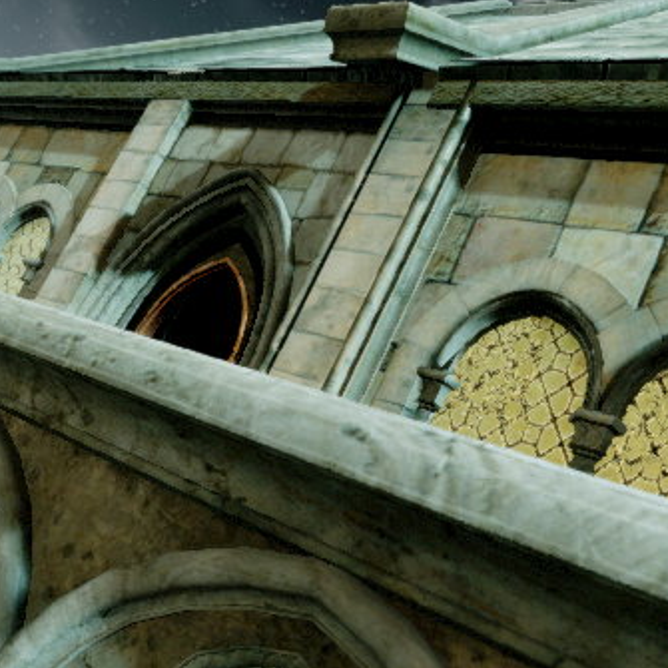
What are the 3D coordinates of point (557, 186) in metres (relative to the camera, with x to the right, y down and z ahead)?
(1.33, -0.84, 3.91)

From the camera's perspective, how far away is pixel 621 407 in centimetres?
312

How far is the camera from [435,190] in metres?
4.22

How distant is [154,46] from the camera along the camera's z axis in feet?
31.3

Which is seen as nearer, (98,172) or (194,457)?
(194,457)

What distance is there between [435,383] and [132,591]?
112 inches

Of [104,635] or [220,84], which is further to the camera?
[220,84]

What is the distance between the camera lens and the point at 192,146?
5.63 metres

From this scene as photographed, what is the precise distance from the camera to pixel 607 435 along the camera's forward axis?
3.06m

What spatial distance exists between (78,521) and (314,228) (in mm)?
3575

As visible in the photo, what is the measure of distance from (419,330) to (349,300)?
1.57ft

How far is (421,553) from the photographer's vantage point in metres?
0.75

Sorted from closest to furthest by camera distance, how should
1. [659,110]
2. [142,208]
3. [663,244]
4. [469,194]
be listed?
[663,244], [659,110], [469,194], [142,208]

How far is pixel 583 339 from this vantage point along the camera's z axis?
3.40m

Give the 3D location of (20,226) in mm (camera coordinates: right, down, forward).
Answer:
(-3039, -980, 6718)

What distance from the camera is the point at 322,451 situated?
77 cm

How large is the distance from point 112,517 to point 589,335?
2839 millimetres

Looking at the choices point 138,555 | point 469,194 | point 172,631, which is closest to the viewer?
point 172,631

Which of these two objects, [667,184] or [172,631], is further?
[667,184]

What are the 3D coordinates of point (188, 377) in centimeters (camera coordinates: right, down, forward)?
(-21, 7, 94)

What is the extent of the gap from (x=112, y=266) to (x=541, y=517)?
16.7 feet

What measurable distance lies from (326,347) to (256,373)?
2.98 m

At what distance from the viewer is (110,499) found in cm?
109
